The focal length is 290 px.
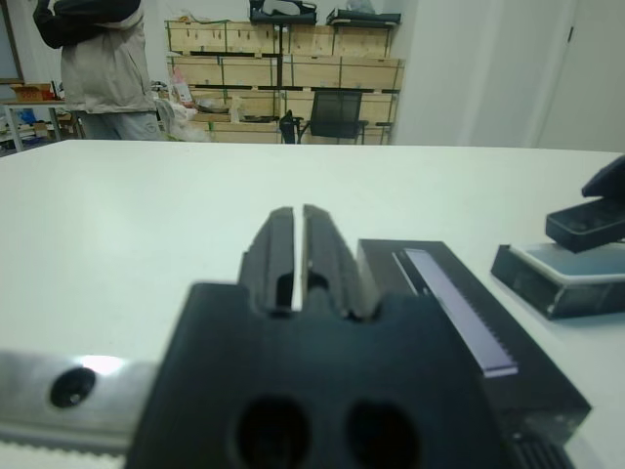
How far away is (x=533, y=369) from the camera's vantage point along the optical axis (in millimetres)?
87

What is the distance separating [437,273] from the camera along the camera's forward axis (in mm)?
129

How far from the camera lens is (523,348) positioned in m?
0.09

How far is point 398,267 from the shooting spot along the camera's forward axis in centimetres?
13.3

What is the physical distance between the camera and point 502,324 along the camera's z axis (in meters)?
0.10
